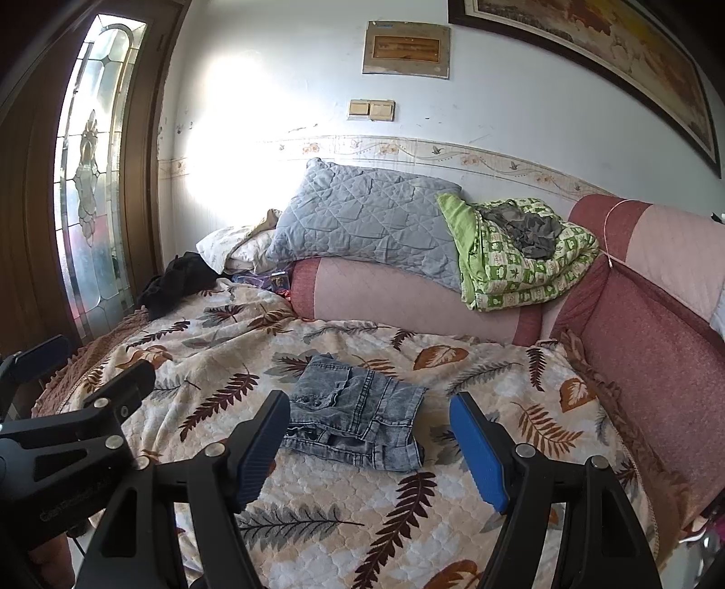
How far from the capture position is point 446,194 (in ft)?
2.540

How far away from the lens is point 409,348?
0.705 meters

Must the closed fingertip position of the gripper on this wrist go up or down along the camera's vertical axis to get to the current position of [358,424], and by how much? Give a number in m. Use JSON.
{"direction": "down", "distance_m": 0.121}

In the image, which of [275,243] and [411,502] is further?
[275,243]

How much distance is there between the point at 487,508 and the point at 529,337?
0.603 meters

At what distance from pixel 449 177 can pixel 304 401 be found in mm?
869

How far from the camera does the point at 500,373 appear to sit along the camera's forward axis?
0.616 m

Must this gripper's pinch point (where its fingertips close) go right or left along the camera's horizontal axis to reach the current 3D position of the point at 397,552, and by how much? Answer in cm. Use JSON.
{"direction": "right", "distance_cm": 3.6}

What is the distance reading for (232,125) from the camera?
2.899 ft

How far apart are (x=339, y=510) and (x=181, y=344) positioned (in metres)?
0.549

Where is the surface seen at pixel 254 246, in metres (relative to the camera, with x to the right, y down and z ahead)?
(-0.364, -0.237, 0.827)

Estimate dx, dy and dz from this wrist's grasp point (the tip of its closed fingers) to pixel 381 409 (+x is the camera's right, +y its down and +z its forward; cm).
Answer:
(2.2, 11.1, 31.4)

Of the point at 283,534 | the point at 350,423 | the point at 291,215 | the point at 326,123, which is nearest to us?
the point at 283,534

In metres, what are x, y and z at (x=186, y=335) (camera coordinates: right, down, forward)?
(-0.485, 0.041, 0.632)

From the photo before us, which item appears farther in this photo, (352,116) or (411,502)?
(352,116)

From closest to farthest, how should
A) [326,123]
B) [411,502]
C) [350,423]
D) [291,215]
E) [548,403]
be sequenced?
[411,502]
[350,423]
[548,403]
[291,215]
[326,123]

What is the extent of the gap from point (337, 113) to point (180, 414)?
3.498 feet

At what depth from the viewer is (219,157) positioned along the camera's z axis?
3.115ft

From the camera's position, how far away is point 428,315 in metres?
0.781

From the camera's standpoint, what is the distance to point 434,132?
0.815 m

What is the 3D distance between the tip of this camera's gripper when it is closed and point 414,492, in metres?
0.313

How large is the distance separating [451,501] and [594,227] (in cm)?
89.1

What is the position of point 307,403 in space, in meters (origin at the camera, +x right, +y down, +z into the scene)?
(-0.101, 0.142, 0.453)

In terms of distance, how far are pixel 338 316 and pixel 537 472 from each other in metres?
0.773

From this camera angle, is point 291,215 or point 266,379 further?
point 291,215

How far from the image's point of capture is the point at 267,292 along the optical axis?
2.746 ft

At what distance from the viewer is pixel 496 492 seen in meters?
0.066
